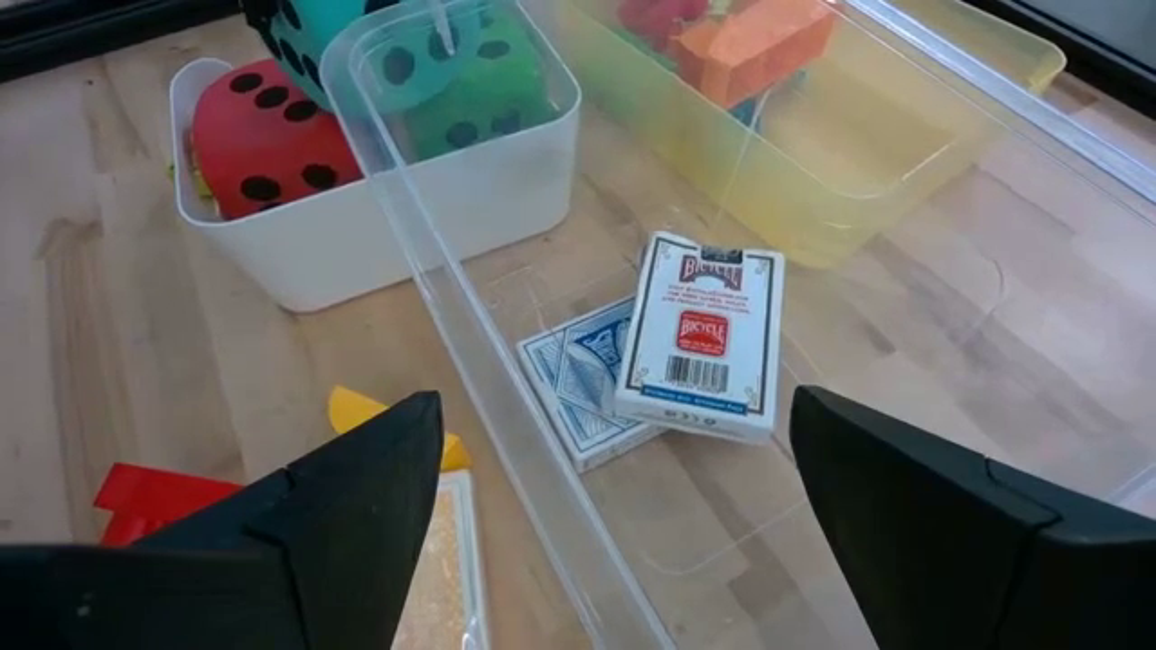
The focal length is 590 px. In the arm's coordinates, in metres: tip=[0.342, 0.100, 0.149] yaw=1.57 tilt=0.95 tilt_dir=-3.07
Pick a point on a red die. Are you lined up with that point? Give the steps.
Red die: pixel (262, 134)
Spot straight below the gripper: (640, 581)
Offset right in the image ~ -0.167 m
Offset up in the image ~ 0.185 m
Image right, in the arm's axes = (cos(yaw), sin(yaw)) = (cos(1.57), sin(1.57)) = (0.001, 1.000)
Image up, in the arm's axes = (-sin(yaw), cos(yaw)) = (-1.000, 0.001)
Move = offset right * image right + offset up * image up = -0.167 * (0.001, 1.000) + 0.185 * (-1.000, 0.001) = (-0.185, -0.167) m
New position = tip + move = (0.342, 0.100) + (-0.185, -0.167) = (0.157, -0.067) m
Distance to move = sqrt((-0.185)**2 + (-0.167)**2) = 0.249 m
Lined up (within 0.02 m)? 0.249 >= 0.02, so no
